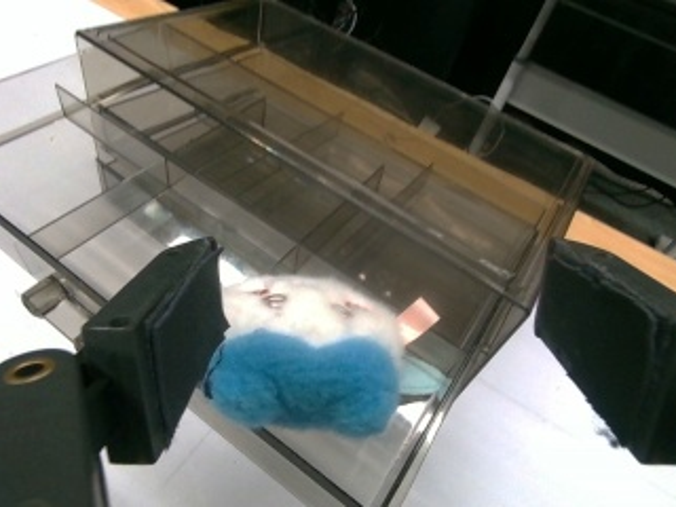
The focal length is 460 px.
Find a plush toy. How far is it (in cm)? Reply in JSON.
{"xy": [305, 364], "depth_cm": 12.0}
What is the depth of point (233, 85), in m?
0.265
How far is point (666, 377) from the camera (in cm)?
6.8
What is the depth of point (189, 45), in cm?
25.4
